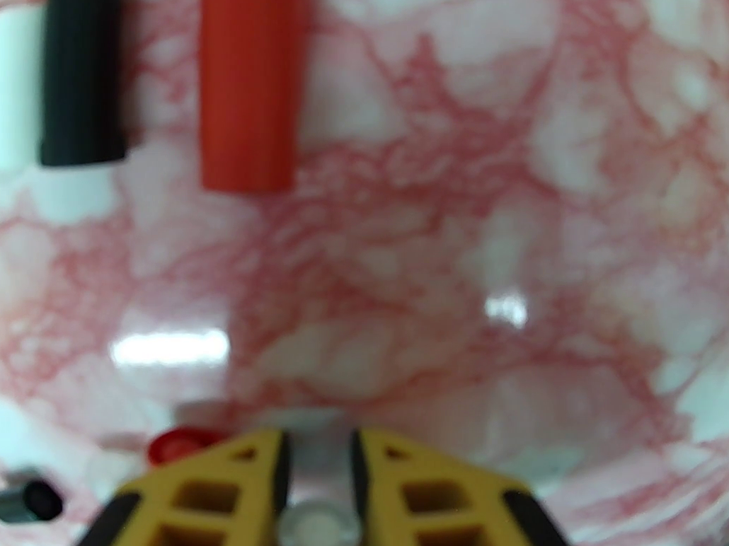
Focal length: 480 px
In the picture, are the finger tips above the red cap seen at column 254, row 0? No.
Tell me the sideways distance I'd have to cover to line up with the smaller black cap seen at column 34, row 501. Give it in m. Left 0.09 metres.
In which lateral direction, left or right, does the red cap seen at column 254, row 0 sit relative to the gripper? Left.
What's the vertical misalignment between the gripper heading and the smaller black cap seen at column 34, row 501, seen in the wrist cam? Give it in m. Down 0.04 metres.
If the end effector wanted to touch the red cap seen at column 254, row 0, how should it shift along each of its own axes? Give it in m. Left 0.01 metres / up 0.08 metres / forward 0.01 metres.
